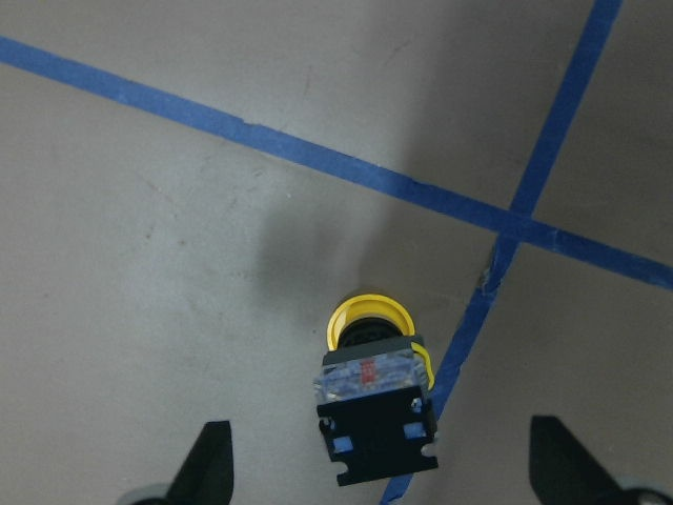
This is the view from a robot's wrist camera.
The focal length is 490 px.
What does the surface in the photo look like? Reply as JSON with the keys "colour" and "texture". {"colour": "grey", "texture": "mostly smooth, with faint marks"}
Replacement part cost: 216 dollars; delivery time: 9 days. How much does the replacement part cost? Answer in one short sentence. The replacement part costs 216 dollars.
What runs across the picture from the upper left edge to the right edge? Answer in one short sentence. It is a strip of blue tape.
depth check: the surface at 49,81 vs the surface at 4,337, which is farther The surface at 4,337.
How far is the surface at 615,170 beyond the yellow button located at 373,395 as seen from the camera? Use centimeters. 5.3 centimetres.
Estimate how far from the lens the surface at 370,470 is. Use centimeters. 15.1 centimetres.
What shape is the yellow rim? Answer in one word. Round
